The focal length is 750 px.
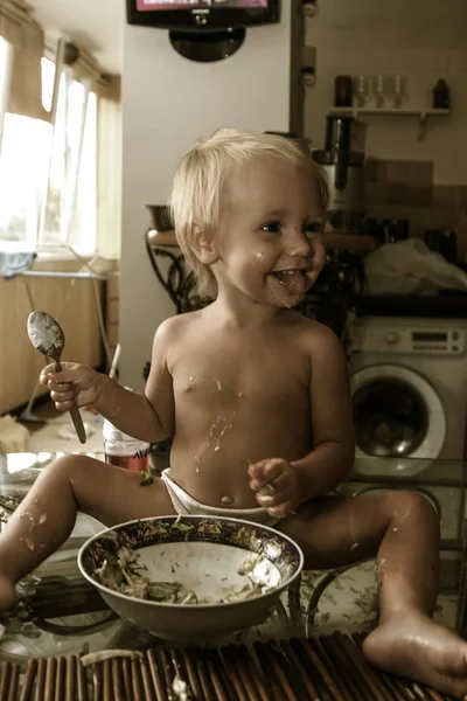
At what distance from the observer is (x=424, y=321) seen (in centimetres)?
233

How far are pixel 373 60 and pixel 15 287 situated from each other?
6.11 ft

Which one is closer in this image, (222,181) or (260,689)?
(260,689)

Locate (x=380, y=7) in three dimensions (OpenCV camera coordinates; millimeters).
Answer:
(643, -1503, 3307)

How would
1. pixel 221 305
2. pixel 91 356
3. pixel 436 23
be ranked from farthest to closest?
pixel 91 356, pixel 436 23, pixel 221 305

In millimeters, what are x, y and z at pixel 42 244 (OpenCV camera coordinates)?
(-1018, -563, 4020)

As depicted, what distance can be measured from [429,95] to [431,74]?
0.09 m

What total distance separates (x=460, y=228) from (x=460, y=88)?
2.00ft

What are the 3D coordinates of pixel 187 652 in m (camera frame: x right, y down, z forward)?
(-0.03, 0.20, 0.49)

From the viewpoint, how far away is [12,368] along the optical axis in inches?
130

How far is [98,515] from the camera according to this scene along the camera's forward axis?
73cm

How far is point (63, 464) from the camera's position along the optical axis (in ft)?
2.31

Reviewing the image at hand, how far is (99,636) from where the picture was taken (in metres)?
0.51

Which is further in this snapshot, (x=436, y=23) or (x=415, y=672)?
(x=436, y=23)

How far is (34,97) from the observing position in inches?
144

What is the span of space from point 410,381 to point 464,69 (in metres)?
1.70

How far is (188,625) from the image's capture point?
48 centimetres

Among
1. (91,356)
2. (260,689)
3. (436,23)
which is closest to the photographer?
(260,689)

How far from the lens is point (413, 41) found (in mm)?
3311

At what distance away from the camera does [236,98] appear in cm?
206

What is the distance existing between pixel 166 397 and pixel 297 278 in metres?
0.21

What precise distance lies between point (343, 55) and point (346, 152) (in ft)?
3.92

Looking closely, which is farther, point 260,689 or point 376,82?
point 376,82
